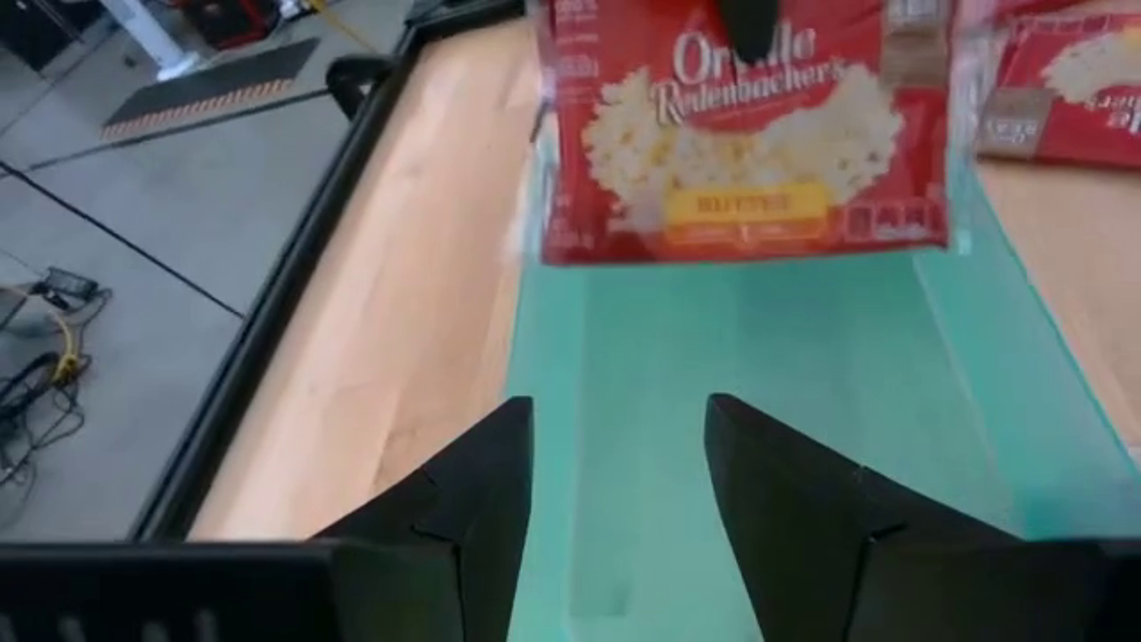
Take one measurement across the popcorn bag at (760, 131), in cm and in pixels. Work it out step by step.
Actual size ≈ 13.9 cm
Edges: (560, 131), (945, 131)
Size in the image = 945 − 560 = 385 px
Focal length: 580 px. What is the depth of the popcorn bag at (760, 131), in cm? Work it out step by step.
Depth = focal length × actual size ÷ size in the image = 580 × 13.9 ÷ 385 = 20.9 cm
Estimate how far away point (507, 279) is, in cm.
35.7
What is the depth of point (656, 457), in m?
0.258
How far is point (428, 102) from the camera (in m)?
0.525
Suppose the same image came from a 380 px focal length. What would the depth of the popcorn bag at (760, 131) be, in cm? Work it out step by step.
Depth = focal length × actual size ÷ size in the image = 380 × 13.9 ÷ 385 = 13.7 cm
